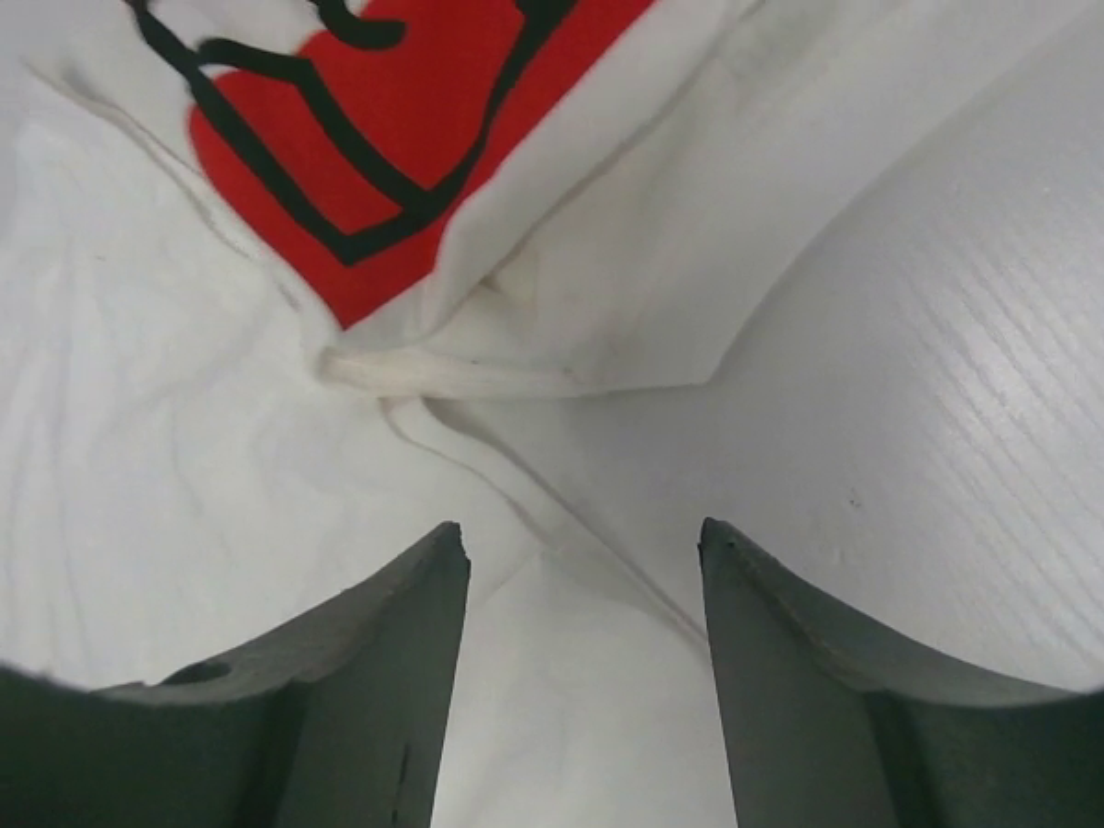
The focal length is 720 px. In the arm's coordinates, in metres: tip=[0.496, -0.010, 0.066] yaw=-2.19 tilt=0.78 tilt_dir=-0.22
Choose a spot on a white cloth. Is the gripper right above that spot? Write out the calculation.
White cloth: pixel (194, 492)
Where the gripper would land: (652, 487)
Offset right in the image ≈ -0.171 m
Offset up in the image ≈ -0.015 m
Image right, in the arm's axes = (cos(yaw), sin(yaw)) = (cos(-2.19), sin(-2.19)) = (-0.580, -0.814)
Image up, in the arm's axes = (-sin(yaw), cos(yaw)) = (0.814, -0.580)
Move = offset right × image right + offset up × image up = -0.171 × (-0.580, -0.814) + (-0.015) × (0.814, -0.580) = (0.087, 0.148) m
Goal = tip + move = (0.496, -0.010) + (0.087, 0.148) = (0.583, 0.138) m
Length of the move = √(0.087² + 0.148²) = 0.172 m
Lined up (within 0.02 m)? 0.172 ≥ 0.02, so no
